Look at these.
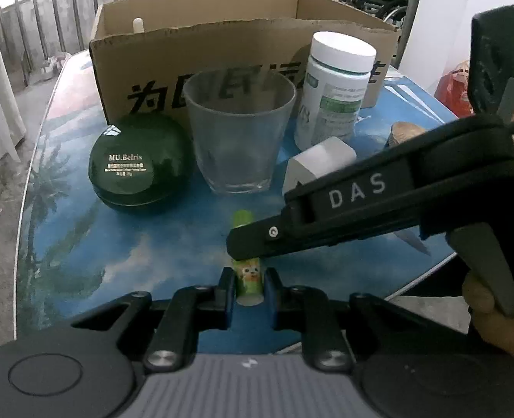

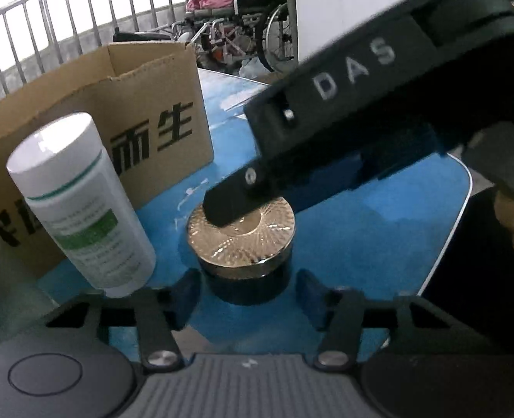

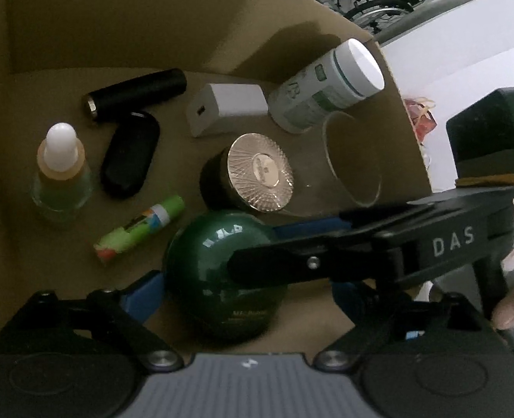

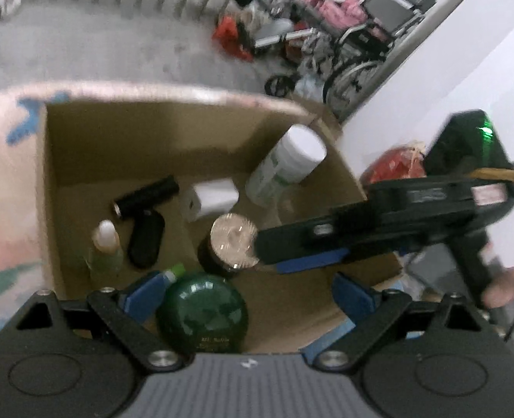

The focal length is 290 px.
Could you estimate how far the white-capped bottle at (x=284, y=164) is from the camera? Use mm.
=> 344
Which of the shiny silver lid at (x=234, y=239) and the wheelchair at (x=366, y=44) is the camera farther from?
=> wheelchair
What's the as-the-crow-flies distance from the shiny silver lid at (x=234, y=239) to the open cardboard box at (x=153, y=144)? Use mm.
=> 130
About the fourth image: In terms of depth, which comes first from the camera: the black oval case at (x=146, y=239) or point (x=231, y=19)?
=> black oval case at (x=146, y=239)
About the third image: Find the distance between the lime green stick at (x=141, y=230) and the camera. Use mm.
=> 181
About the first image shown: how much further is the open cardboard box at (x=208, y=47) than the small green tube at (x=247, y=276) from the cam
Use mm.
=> 47
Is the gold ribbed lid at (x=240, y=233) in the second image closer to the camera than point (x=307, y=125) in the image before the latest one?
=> yep
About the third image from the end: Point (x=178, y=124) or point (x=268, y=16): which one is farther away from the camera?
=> point (x=268, y=16)
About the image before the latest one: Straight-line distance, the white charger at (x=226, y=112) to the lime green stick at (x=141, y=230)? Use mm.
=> 107
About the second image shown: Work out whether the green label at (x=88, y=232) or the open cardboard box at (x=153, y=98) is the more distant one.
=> open cardboard box
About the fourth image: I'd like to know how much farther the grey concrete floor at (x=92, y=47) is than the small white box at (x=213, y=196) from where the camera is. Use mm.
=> 832
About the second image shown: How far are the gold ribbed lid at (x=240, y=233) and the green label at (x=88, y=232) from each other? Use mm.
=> 72
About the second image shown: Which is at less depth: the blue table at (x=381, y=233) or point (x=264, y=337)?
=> point (x=264, y=337)
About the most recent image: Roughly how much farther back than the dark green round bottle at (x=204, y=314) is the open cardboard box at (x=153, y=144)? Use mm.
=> 55
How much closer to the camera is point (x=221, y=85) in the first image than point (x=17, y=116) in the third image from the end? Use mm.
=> 53
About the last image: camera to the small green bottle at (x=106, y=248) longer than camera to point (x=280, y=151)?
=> nope
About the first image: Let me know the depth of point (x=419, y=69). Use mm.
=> 1218
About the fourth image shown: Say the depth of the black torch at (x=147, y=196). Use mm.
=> 302
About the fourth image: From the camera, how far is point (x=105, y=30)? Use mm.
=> 1254
